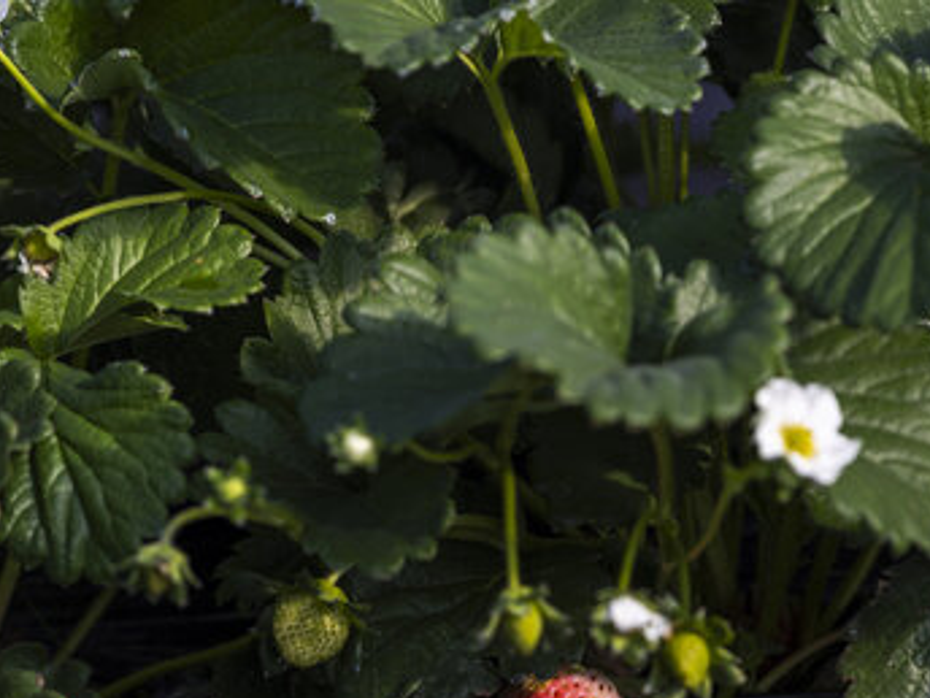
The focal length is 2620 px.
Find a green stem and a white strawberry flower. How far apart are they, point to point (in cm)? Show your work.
Green stem: pixel (141, 158), depth ≈ 67.1 cm
White strawberry flower: pixel (804, 428), depth ≈ 55.6 cm
Gap in the image plane ≈ 17.1 cm
Depth gap = 67.1 - 55.6 = 11.5 cm
Distance = √(gap in the image plane² + depth gap²) = √(17.1² + 11.5²) = 20.6 cm
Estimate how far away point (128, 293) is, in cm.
63.8
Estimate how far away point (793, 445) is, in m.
0.55
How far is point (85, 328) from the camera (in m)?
0.64
